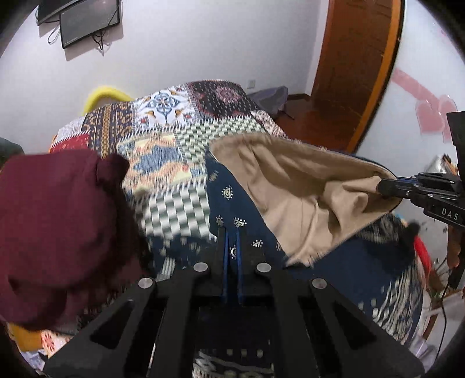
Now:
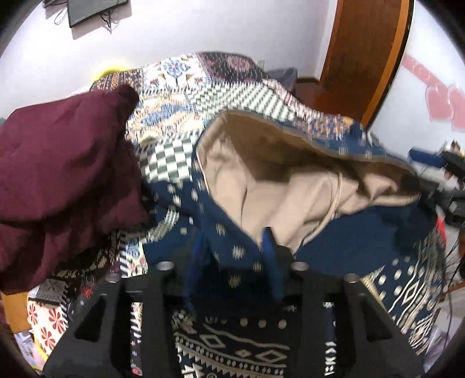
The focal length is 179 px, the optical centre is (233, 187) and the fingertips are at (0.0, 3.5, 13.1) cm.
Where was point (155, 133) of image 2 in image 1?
[148, 185]
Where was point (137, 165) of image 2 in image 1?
[134, 219]
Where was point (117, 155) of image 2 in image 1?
[117, 226]
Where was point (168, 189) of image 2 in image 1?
[163, 247]
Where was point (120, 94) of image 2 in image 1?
[112, 164]
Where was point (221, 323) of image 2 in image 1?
[212, 351]
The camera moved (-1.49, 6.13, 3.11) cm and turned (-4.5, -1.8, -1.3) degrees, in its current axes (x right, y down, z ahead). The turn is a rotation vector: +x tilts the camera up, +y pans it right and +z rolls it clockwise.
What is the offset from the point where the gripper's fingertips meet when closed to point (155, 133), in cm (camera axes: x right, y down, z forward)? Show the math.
Same point in image 1: (148, 185)
Lens distortion: too large to triangulate
Estimated depth ≈ 27.8 cm
Right of the camera ≈ -13.4 cm
Down from the camera ≈ -9.4 cm
From the fingertips = (right, down, depth) - fingertips = (-13.4, -9.4, 27.8) - (0.0, 3.5, 13.1) = (-13.4, -12.9, 14.7) cm
Between the fingers? no
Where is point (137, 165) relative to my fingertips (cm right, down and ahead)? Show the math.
Same point in image 1: (134, 219)
Lens distortion: too large to triangulate
Estimated depth ≈ 23.2 cm
Right of the camera ≈ -14.0 cm
Down from the camera ≈ -3.3 cm
From the fingertips = (right, down, depth) - fingertips = (-14.0, -3.3, 23.2) - (0.0, 3.5, 13.1) = (-14.0, -6.8, 10.1) cm
Between the fingers? no
